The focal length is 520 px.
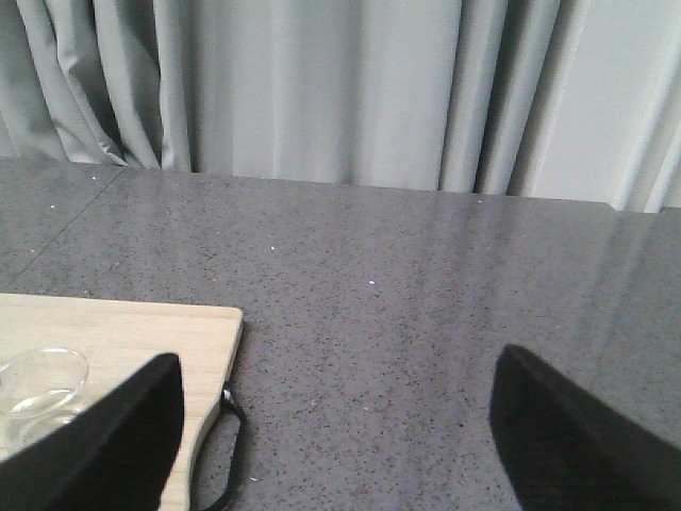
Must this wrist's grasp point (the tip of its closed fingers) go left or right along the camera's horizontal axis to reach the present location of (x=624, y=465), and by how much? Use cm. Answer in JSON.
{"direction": "right", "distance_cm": 3.6}

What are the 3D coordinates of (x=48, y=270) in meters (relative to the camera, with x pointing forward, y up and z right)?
(0.492, -0.025, -0.277)

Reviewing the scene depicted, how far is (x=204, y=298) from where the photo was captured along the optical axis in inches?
18.61

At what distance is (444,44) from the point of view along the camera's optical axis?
628 mm

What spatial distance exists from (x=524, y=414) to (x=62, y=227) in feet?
1.884

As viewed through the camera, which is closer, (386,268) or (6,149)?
(386,268)

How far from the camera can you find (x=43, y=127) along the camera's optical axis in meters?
0.699

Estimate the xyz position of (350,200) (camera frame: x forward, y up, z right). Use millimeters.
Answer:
(678, 57, 8)

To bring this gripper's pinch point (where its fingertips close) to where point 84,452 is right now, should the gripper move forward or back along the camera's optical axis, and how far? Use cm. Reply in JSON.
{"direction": "back", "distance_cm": 4.2}

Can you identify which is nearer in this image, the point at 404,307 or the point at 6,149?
the point at 404,307

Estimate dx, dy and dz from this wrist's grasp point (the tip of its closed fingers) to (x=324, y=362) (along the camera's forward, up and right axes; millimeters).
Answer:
(294, -61, -17)

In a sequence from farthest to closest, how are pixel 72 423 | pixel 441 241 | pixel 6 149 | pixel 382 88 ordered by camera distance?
pixel 6 149 > pixel 382 88 > pixel 441 241 > pixel 72 423

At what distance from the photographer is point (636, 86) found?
2.142 feet

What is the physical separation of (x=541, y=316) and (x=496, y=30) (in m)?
0.351

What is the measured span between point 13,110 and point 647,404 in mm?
767

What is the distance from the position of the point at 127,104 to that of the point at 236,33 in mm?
164

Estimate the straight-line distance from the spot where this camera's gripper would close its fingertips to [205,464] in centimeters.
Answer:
24.7

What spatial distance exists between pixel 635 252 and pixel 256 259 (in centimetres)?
43.3

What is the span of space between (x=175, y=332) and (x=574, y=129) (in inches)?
22.00

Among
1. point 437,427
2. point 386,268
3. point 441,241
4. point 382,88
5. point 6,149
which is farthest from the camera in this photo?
point 6,149

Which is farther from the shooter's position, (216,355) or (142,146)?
(142,146)

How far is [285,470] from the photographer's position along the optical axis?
1.067ft

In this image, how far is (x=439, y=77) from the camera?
0.648 metres

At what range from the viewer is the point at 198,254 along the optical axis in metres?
0.537

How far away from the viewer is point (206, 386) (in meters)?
0.356

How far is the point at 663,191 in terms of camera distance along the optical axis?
2.303 feet

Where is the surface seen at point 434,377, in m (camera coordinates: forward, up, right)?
(0.406, -0.103, 0.070)
